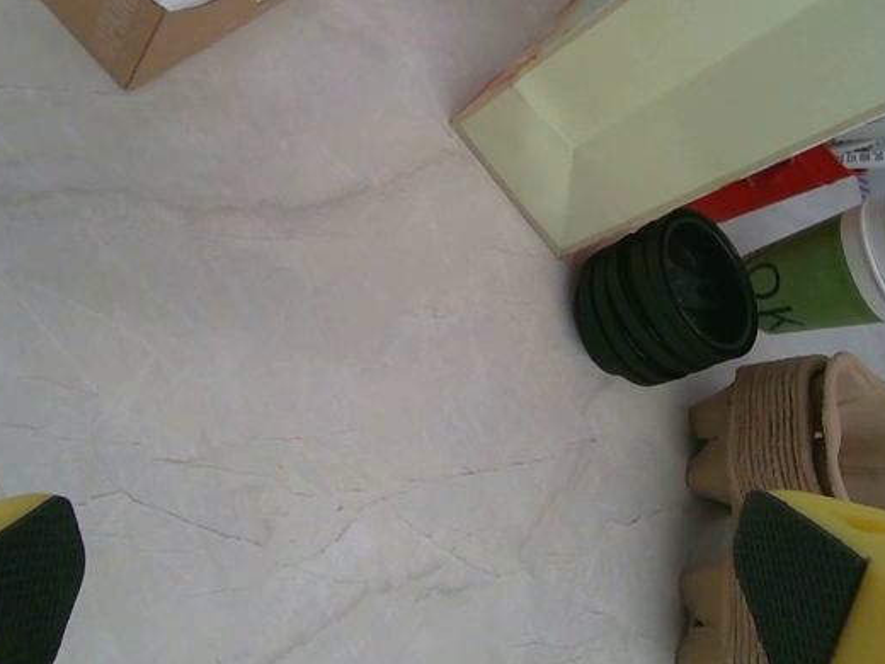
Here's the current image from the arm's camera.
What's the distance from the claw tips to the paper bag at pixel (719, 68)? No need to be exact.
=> 28 centimetres
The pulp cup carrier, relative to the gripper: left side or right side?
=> Right
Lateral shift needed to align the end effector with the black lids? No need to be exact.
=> Right by 14 centimetres
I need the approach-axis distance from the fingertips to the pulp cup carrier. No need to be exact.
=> 22 centimetres
